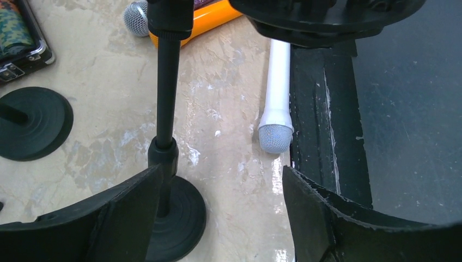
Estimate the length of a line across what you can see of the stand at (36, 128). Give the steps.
True size ≈ 10.6 cm
Edge pixels: (36, 87), (36, 159)
Apparent size = 159 − 87 = 72 px
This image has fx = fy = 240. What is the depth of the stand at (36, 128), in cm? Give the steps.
Depth = focal length × true size ÷ apparent size = 240 × 10.6 ÷ 72 = 35.3 cm
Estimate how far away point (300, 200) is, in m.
0.11
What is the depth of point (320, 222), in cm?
8.6
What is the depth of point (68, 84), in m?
0.36
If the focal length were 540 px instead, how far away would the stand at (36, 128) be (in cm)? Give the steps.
Depth = focal length × true size ÷ apparent size = 540 × 10.6 ÷ 72 = 79.5 cm
